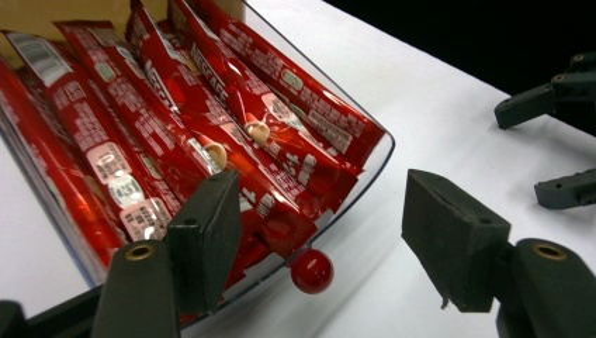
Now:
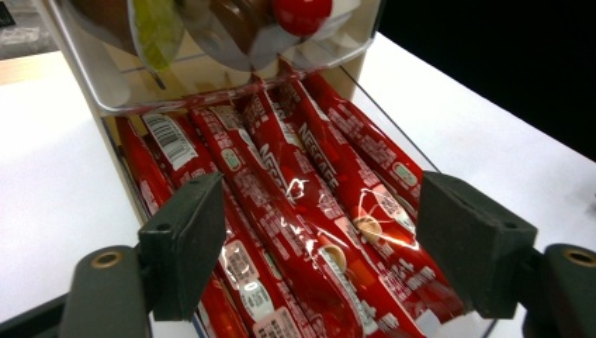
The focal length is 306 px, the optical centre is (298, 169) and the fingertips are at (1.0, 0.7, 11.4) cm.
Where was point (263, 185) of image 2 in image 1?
[137, 92]
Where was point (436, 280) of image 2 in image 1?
[319, 168]
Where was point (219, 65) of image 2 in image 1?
out of view
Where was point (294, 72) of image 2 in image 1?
out of view
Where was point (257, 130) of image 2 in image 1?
[140, 48]
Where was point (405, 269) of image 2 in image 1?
[293, 163]
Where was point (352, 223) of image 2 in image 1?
[241, 128]
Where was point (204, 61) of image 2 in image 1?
out of view
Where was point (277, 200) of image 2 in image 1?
[153, 106]
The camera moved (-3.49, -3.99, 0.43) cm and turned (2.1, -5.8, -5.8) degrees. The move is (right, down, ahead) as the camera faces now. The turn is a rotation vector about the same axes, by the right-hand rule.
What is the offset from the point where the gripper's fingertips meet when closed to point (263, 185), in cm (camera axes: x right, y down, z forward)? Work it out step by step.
Same point in image 1: (137, 92)
Lens distortion: small
With the camera's turn undone = (137, 92) rotated by (-2.1, 5.8, 5.8) degrees = (183, 93)
Disparity in y = 93 - 185 = -92 px
Pixels from centre = 93 - 169 = -76 px
Depth = (focal length * move down - pixels from centre * move ahead) / disparity = (306 * (-3.99) - (-76) * 0.43) / (-92) = (-1220.94 - (-32.68)) / (-92) = -1188.26 / (-92) = 12.9 cm
Right of the camera = (x - centre x) * depth / focal length = (263 - 298) * 12.9 / 306 = -1.5 cm
Down from the camera = (y - centre y) * depth / focal length = (185 - 169) * 12.9 / 306 = 0.7 cm
Offset = (right, down, depth) - fingertips = (-1.5, 0.7, 12.9) - (1.0, 0.7, 11.4) = (-2.5, 0.0, 1.5) cm
Would the fingertips close on that exact spot? maybe
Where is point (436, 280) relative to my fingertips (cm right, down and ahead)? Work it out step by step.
Same point in image 1: (319, 168)
Lens distortion: small
With the camera's turn undone = (319, 168) rotated by (-2.1, 5.8, 5.8) degrees = (350, 183)
Disparity in y = 183 - 280 = -97 px
Pixels from centre = 183 - 169 = 14 px
Depth = (focal length * move down - pixels from centre * move ahead) / disparity = (306 * (-3.99) - 14 * 0.43) / (-97) = (-1220.94 - 6.02) / (-97) = -1226.96 / (-97) = 12.6 cm
Right of the camera = (x - centre x) * depth / focal length = (436 - 298) * 12.6 / 306 = 5.7 cm
Down from the camera = (y - centre y) * depth / focal length = (280 - 169) * 12.6 / 306 = 4.6 cm
Offset = (right, down, depth) - fingertips = (5.7, 4.6, 12.6) - (1.0, 0.7, 11.4) = (4.7, 3.9, 1.2) cm
Would the fingertips close on that exact spot? no
